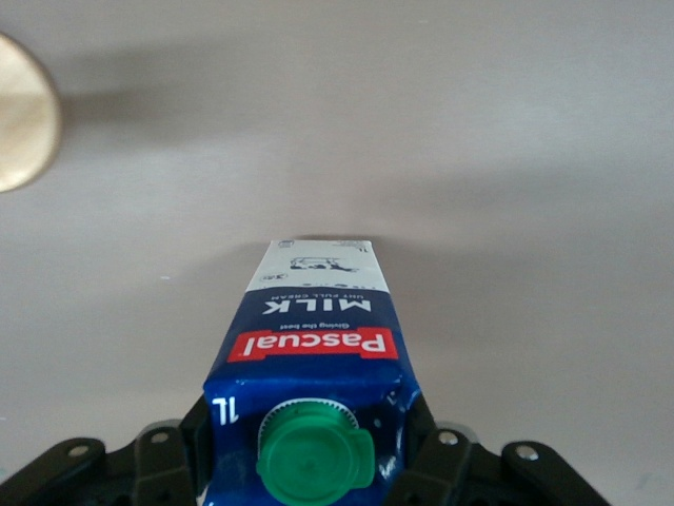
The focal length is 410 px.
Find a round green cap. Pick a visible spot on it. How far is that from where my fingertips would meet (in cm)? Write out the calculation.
Where the fingertips would meet: pixel (314, 412), depth ~ 16.4 cm
Round green cap: pixel (317, 458), depth ~ 11.5 cm
Forward = object depth - fingertip depth = 11.5 - 16.4 = -4.9 cm
Right of the fingertips ~ 0.4 cm
Down from the fingertips ~ -0.6 cm
Straight-line distance = sqrt(forward**2 + right**2 + down**2) = sqrt((-4.9)**2 + 0.4**2 + (-0.6)**2) = 5.0 cm
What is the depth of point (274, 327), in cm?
15.4
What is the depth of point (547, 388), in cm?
38.4
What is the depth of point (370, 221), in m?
0.347
